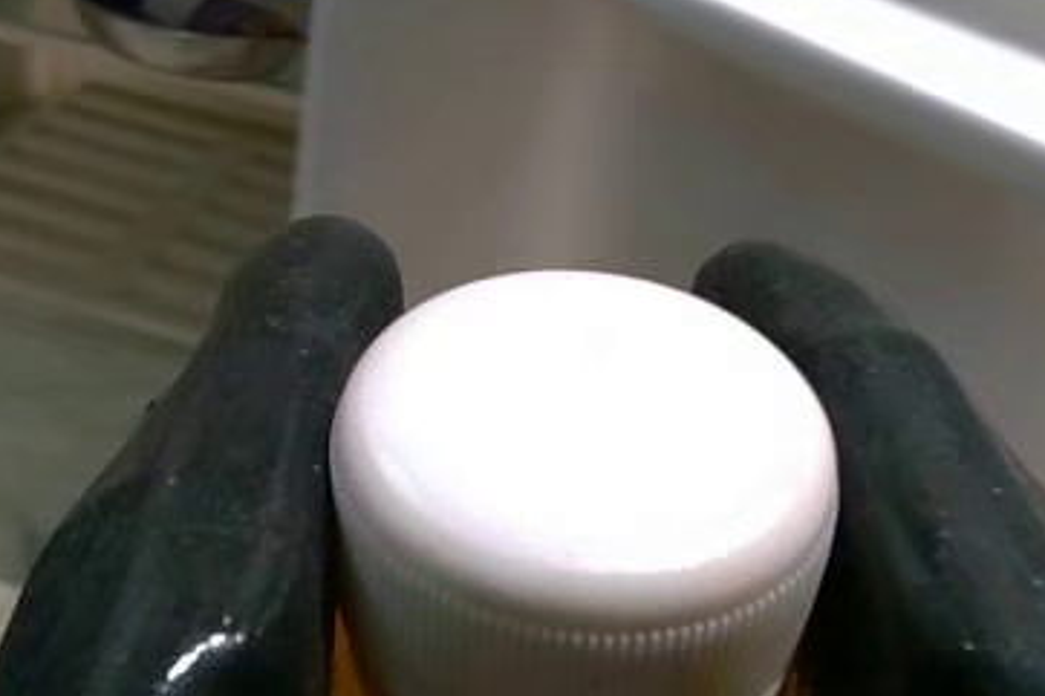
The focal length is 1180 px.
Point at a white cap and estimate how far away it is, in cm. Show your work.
Pixel: (587, 466)
Endpoints: (344, 538), (829, 538)
Apparent size = 829 - 344 = 485 px
True size ≈ 2.6 cm
Depth = focal length * true size / apparent size = 1180 * 2.6 / 485 = 6.3 cm
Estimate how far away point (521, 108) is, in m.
0.312
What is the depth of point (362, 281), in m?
0.083
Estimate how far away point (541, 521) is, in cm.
6.0
